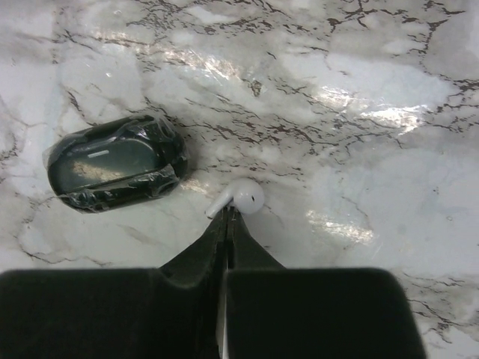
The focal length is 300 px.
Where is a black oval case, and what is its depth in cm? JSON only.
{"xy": [116, 163], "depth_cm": 12.6}
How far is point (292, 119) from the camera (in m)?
0.138
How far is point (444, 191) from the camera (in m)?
0.139
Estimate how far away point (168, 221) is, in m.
0.157
